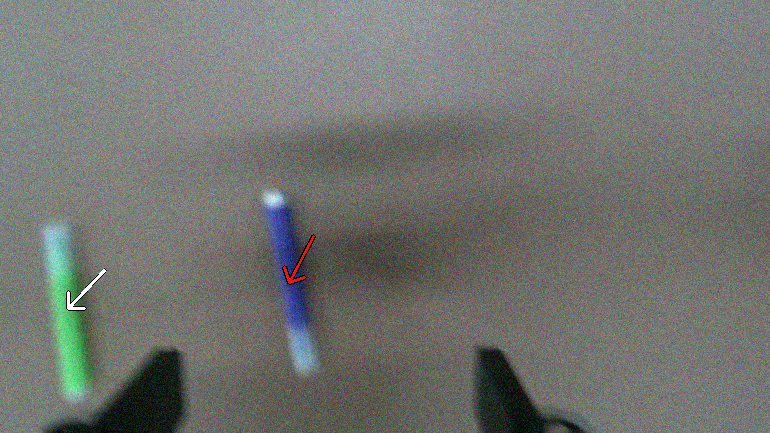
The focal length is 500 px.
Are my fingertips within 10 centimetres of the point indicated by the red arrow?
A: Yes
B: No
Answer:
B
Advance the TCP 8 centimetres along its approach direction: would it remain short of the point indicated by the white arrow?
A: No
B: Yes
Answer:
B
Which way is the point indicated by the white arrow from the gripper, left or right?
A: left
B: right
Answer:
A
